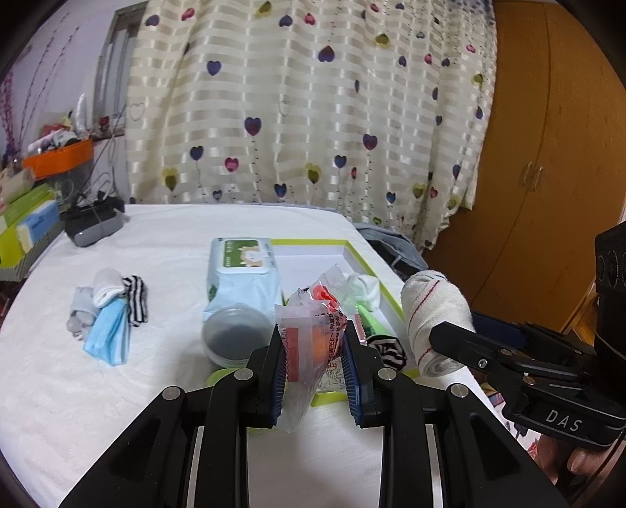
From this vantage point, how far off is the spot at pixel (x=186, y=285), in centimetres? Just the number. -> 32.5
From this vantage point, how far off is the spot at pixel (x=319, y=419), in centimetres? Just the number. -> 20.7
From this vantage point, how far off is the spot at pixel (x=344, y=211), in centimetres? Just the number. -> 92.6
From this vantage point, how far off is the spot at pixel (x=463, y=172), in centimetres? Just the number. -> 80.8
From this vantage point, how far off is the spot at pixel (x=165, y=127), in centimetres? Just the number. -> 52.1
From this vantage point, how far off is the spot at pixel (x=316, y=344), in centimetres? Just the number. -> 10.2
